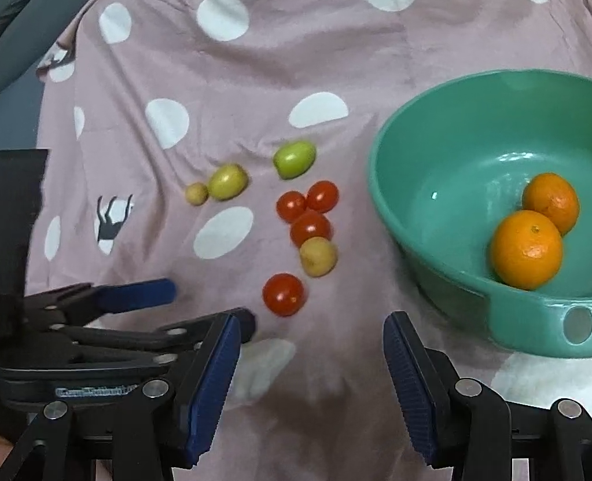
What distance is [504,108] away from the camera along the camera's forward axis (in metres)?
0.231

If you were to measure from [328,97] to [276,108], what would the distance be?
0.210 feet

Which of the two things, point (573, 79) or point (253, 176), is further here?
point (253, 176)

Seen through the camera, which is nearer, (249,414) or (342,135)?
(249,414)

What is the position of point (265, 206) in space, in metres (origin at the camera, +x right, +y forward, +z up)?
(-0.030, 0.351, 0.034)

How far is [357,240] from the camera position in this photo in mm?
243

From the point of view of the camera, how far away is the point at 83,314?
18.0cm

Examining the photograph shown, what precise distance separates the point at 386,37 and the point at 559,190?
275 millimetres

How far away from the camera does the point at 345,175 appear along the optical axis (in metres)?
0.319

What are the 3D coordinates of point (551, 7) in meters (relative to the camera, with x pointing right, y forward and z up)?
(0.307, 0.279, 0.282)

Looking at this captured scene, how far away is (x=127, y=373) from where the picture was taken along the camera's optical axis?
0.113 m

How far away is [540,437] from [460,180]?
8.97 inches

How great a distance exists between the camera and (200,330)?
0.506ft

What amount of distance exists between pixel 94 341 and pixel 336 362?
115 mm

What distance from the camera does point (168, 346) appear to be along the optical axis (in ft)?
0.442

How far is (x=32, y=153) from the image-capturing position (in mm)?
105

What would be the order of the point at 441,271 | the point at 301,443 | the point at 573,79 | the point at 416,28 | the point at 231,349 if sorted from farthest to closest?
the point at 416,28 → the point at 573,79 → the point at 301,443 → the point at 441,271 → the point at 231,349

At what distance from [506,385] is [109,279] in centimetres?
34.5

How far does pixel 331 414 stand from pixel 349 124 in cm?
28.1

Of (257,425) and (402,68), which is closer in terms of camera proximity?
(257,425)

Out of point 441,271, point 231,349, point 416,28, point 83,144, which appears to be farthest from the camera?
point 83,144

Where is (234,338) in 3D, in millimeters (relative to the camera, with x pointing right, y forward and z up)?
(-19, 108, -31)

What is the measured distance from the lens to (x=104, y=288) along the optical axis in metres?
0.202
